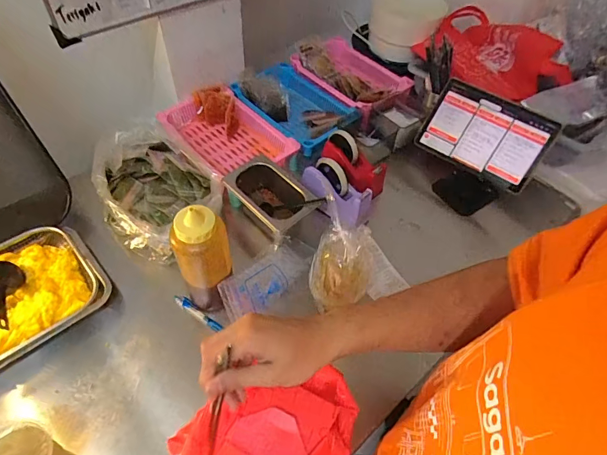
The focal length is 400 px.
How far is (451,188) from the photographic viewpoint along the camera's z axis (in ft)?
2.99

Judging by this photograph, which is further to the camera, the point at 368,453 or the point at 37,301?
the point at 37,301

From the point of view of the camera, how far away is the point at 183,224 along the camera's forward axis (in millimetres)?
555

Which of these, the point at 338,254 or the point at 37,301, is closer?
the point at 338,254

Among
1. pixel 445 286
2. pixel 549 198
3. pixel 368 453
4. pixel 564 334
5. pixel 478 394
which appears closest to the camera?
pixel 564 334

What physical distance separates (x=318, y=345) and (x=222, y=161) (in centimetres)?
61.9

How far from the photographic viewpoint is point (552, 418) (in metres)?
0.21

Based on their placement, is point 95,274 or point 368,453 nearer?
point 368,453

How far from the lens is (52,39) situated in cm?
66.5

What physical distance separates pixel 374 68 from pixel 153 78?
58.5 centimetres

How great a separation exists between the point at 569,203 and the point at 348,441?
0.75m

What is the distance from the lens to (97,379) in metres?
0.61

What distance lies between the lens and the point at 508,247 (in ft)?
2.99

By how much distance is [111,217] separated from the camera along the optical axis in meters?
0.72

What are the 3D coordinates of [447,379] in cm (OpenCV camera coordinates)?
(12.7, 13.4, 35.1)

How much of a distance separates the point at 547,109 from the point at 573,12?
19.0 cm

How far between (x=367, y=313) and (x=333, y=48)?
904 mm

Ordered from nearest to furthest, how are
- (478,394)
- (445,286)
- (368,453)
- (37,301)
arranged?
(478,394)
(445,286)
(368,453)
(37,301)

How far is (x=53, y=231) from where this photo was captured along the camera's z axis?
71.6 cm

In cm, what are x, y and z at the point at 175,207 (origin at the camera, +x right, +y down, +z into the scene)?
(-24.1, -3.9, 75.1)

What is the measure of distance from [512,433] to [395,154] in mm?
741

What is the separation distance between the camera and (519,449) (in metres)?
0.23

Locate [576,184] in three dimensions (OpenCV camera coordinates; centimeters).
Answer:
(60.4, -9.5, 87.4)
